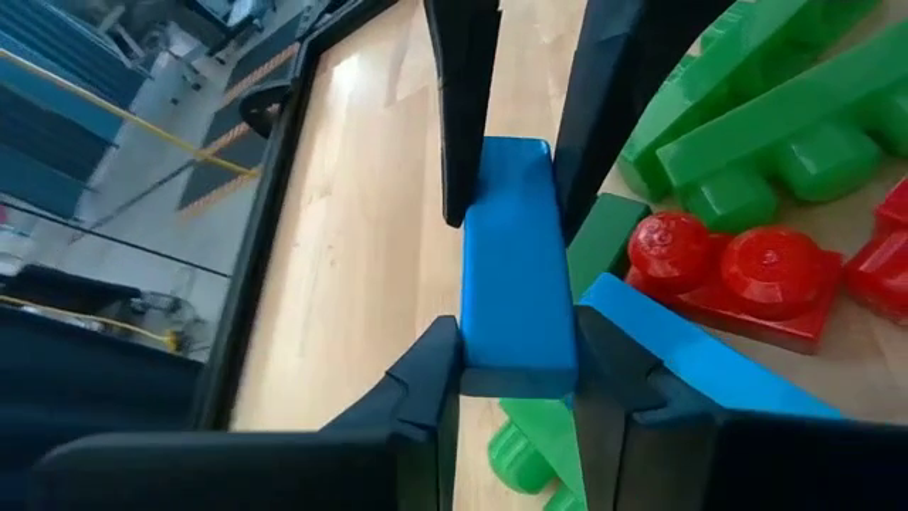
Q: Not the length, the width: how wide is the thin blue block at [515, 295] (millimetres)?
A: 23
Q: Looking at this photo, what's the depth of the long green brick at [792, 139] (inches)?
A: 6.3
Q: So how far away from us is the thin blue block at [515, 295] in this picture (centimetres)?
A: 9.9
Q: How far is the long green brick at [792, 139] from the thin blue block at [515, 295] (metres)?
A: 0.133
